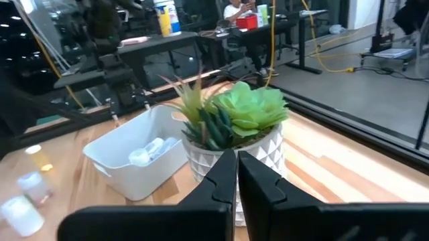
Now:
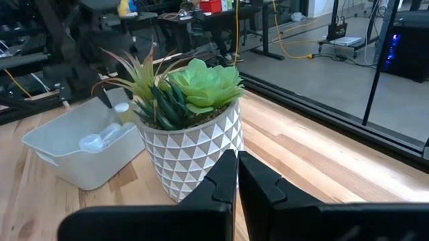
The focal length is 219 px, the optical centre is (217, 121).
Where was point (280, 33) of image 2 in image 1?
[317, 46]
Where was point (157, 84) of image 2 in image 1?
[204, 107]
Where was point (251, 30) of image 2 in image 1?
[287, 44]
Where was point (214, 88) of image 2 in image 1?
[259, 112]
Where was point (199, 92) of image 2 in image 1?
[245, 115]
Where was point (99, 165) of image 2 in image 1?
[145, 178]
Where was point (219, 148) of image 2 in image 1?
hidden
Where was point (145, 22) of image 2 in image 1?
[185, 40]
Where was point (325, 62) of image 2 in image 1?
[368, 76]
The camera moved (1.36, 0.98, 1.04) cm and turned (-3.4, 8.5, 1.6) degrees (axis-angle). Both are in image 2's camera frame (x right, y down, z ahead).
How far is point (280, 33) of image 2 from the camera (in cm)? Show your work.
In image 1: (317, 46)
Lens distortion: small
With the camera's turn undone = (317, 46) rotated by (3.4, -8.5, -1.6) degrees = (279, 33)
Shift in x = 279 - 280 = -1 px, too small to triangulate
Depth by eye ~ 418.0 cm
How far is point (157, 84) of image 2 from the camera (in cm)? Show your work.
In image 1: (204, 107)
Lens distortion: small
With the camera's turn undone = (204, 107) rotated by (3.4, -8.5, -1.6) degrees = (170, 94)
Shift in x = 170 - 157 = 13 px
Pixels from centre = 170 - 217 = -47 px
Depth = (focal length * move right - pixels from centre * move ahead) / shift = (219 * 1.36 - (-47) * 1.04) / 13 = (297.84 - (-48.88)) / 13 = 346.72 / 13 = 26.7 cm
